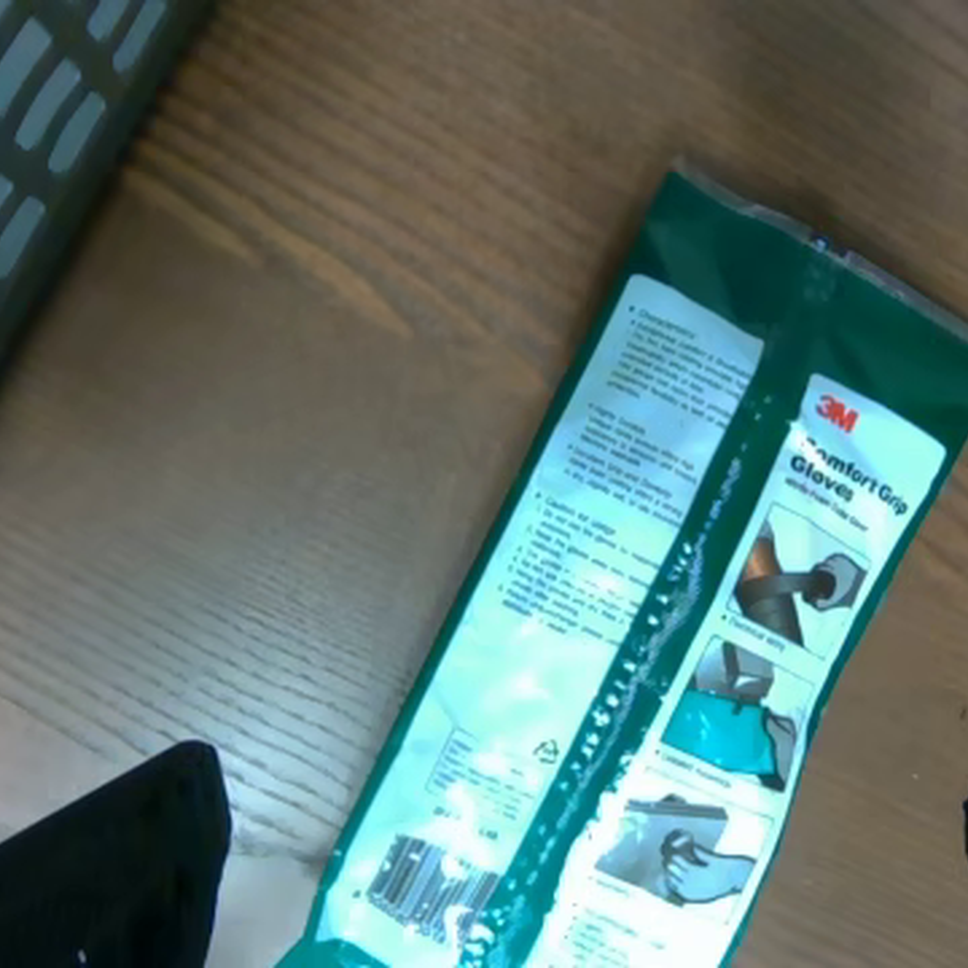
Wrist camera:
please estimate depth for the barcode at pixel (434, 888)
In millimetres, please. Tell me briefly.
About 280mm.
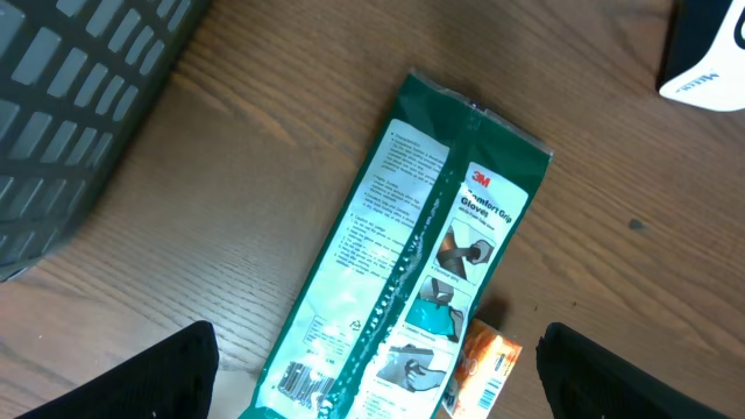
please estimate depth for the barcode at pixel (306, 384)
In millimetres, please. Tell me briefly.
About 280mm.
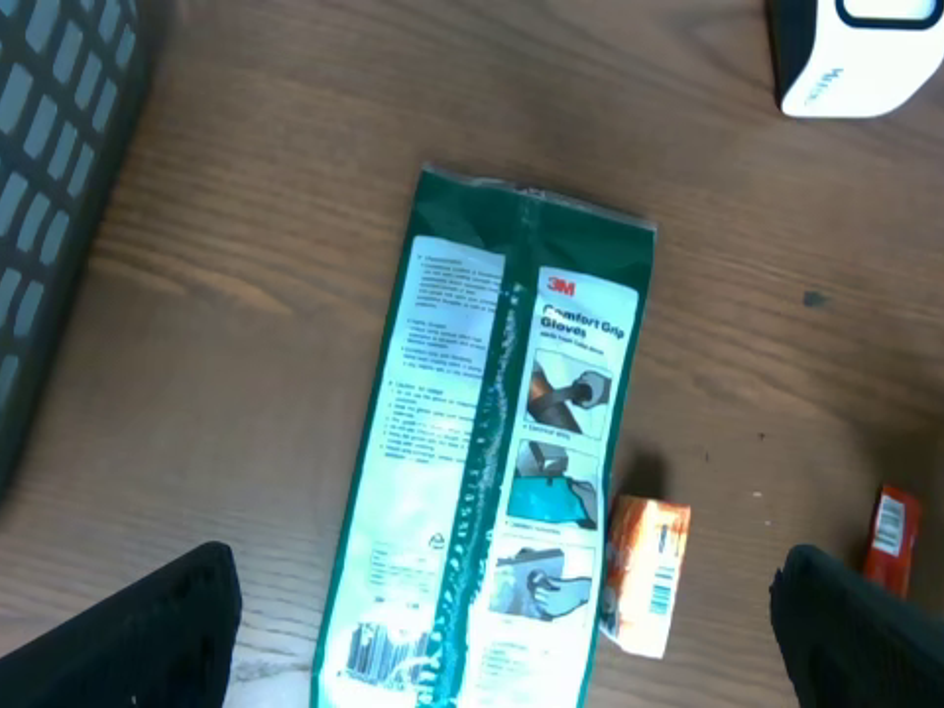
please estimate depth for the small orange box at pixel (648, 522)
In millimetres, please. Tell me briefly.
About 322mm.
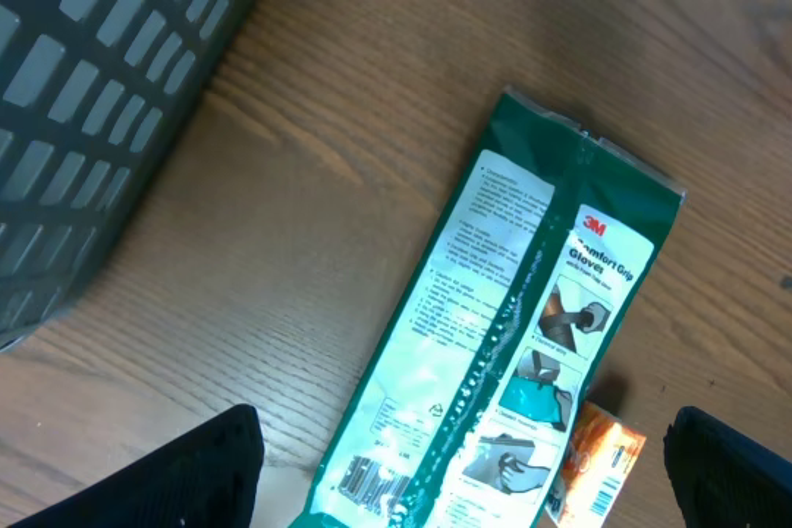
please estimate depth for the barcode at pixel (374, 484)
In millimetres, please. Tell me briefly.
About 280mm.
